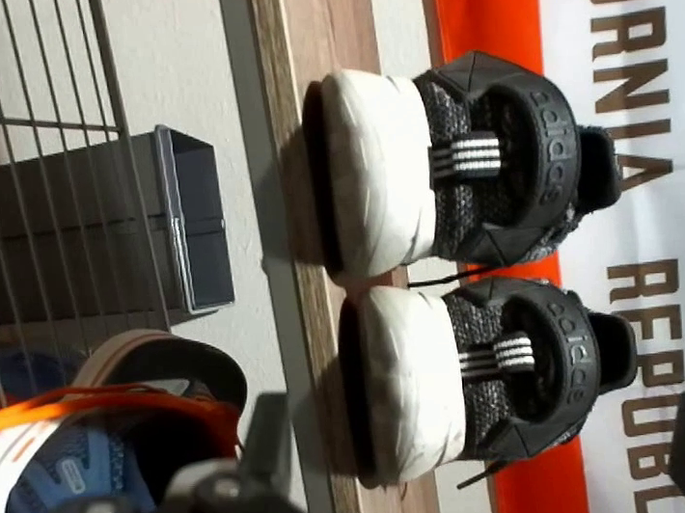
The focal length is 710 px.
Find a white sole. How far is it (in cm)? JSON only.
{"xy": [373, 104], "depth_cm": 25.7}
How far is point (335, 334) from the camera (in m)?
0.287
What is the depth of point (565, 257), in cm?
85.7
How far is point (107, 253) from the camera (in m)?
0.851
